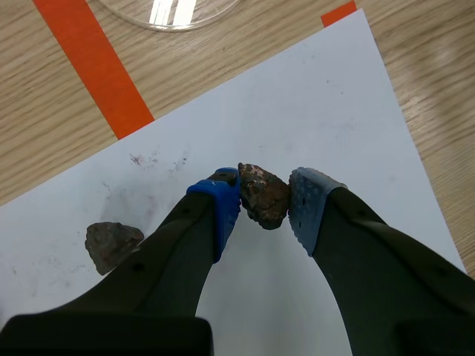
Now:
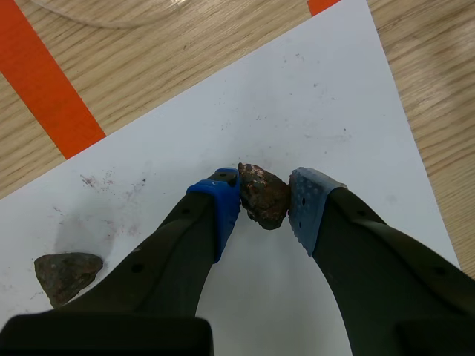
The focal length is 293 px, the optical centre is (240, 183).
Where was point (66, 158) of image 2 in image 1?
[118, 139]
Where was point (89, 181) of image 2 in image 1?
[136, 159]
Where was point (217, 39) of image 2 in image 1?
[250, 43]
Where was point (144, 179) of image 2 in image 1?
[185, 158]
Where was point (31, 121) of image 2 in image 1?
[92, 106]
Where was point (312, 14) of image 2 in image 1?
[324, 26]
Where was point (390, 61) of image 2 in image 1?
[386, 64]
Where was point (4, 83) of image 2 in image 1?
[73, 73]
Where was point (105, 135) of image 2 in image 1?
[153, 119]
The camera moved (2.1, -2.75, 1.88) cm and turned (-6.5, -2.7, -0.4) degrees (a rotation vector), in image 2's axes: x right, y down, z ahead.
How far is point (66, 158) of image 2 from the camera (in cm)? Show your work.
Same point in image 1: (118, 139)
Lens distortion: small
With the camera's turn undone = (118, 139) rotated by (6.5, 2.7, 0.4) degrees = (132, 105)
Shift in x = 132 - 66 = 66 px
Pixels from centre = 132 - 240 = -108 px
Depth = (focal length · move right - pixels from centre · move ahead) / shift = (293 · 2.1 - (-108) · 1.88) / 66 = (615.3 - (-203.04)) / 66 = 818.34 / 66 = 12.4 cm
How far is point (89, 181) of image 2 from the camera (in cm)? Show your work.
Same point in image 1: (136, 159)
Lens distortion: small
With the camera's turn undone = (136, 159) rotated by (6.5, 2.7, 0.4) degrees = (150, 125)
Shift in x = 150 - 89 = 61 px
Pixels from centre = 150 - 240 = -90 px
Depth = (focal length · move right - pixels from centre · move ahead) / shift = (293 · 2.1 - (-90) · 1.88) / 61 = (615.3 - (-169.2)) / 61 = 784.5 / 61 = 12.9 cm
